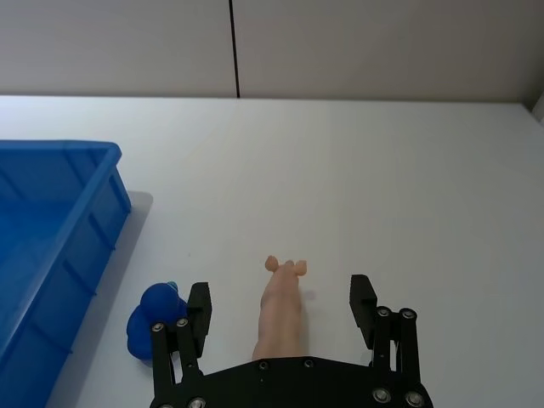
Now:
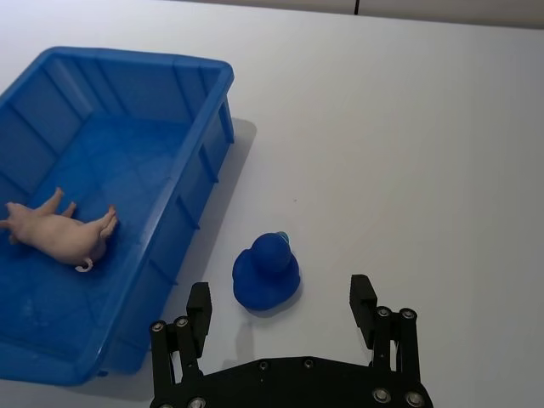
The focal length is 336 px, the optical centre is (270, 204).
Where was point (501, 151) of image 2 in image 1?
[359, 192]
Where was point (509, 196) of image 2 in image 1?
[369, 226]
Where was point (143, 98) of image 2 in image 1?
[37, 181]
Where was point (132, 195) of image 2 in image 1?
[24, 274]
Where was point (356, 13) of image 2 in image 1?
[239, 96]
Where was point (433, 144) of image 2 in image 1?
[307, 192]
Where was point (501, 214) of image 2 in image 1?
[365, 240]
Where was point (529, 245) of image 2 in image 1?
[388, 261]
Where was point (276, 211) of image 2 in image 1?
[173, 267]
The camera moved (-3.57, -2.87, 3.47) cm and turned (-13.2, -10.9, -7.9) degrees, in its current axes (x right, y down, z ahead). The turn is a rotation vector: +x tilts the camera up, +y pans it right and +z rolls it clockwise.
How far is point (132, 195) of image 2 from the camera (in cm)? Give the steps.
Same point in image 1: (24, 274)
Lens distortion: small
With the camera's turn undone = (24, 274) rotated by (13.2, 10.9, 7.9) degrees = (112, 166)
Shift in y = 166 − 195 = -29 px
Pixels from centre = 166 − 204 = -38 px
Depth = (focal length × move down − pixels from centre × move ahead) ÷ shift = (336 × (-2.87) − (-38) × 3.47) ÷ (-29) = (-964.32 − (-131.86)) ÷ (-29) = -832.46 ÷ (-29) = 28.7 cm
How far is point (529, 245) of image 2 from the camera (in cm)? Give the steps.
Same point in image 1: (388, 261)
Lens distortion: small
With the camera's turn undone = (388, 261) rotated by (13.2, 10.9, 7.9) degrees = (458, 206)
Shift in x = 458 − 529 = -71 px
Pixels from centre = 458 − 270 = 188 px
Depth = (focal length × move right − pixels from centre × move ahead) ÷ shift = (336 × (-3.57) − 188 × 3.47) ÷ (-71) = (-1199.52 − 652.36) ÷ (-71) = -1851.88 ÷ (-71) = 26.1 cm
